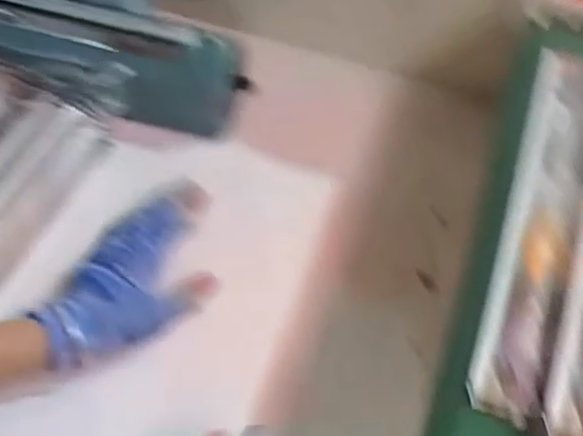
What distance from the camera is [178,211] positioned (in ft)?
1.904

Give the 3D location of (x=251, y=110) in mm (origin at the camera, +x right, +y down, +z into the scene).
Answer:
(-38, -104, 683)

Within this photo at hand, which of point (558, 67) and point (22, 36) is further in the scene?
point (22, 36)

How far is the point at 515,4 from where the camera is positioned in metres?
0.614

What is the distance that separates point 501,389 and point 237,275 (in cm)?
26.2

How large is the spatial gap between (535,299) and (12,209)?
40.2 cm

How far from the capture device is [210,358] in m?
0.616

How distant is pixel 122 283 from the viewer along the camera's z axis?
0.539 meters

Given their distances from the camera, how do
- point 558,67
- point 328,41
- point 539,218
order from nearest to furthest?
point 539,218
point 558,67
point 328,41

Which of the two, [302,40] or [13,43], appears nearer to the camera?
[13,43]

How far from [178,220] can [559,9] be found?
0.360 metres

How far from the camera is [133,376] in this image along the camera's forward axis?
62.5cm

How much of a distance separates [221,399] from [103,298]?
157mm

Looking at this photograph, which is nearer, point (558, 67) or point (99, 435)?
point (558, 67)

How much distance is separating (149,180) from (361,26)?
10.21 inches

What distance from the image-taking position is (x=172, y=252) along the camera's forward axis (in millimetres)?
556

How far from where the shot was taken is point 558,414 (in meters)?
0.395

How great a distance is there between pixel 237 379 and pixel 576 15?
41.6cm

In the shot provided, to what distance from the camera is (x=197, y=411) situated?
623 mm

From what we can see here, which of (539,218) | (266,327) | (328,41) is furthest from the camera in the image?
(328,41)

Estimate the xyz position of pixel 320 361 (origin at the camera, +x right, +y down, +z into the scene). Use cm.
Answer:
(2.4, 12.1, 60.4)

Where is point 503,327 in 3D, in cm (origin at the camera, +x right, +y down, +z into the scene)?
(12.6, 6.4, 42.7)

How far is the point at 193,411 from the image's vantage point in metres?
0.624
